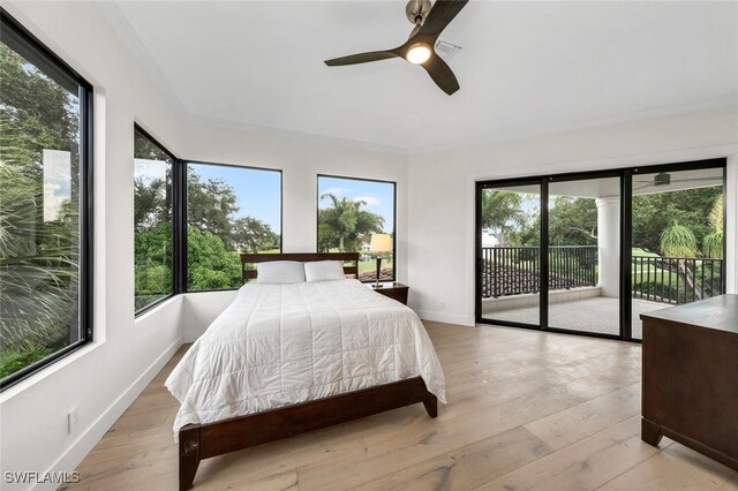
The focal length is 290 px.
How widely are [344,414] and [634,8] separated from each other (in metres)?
3.13

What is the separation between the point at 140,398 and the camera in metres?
2.31

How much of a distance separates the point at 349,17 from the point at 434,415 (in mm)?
2757

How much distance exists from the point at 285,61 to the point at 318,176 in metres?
1.93

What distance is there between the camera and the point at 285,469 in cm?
161

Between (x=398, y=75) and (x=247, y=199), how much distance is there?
2.44m

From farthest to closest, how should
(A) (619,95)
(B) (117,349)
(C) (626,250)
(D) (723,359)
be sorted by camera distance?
(C) (626,250) > (A) (619,95) > (B) (117,349) > (D) (723,359)

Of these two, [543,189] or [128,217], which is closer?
[128,217]

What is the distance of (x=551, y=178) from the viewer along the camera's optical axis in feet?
13.1

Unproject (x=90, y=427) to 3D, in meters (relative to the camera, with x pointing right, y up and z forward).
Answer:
(-1.64, -1.07, 1.73)

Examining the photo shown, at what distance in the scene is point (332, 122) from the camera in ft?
12.1

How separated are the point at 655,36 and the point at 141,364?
4.67 meters

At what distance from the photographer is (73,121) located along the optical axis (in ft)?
5.76

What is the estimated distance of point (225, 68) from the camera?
8.27 ft

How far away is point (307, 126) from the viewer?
12.4 feet

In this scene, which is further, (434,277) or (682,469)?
(434,277)

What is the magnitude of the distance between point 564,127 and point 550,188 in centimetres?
78

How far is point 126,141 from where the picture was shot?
2203 millimetres

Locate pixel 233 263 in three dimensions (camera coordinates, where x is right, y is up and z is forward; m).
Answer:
(-1.77, -0.23, 3.84)

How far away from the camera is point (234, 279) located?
3855 millimetres

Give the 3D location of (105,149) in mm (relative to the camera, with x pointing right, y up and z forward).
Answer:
(-1701, 622, 1896)

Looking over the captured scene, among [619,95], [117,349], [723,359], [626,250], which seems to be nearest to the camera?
[723,359]
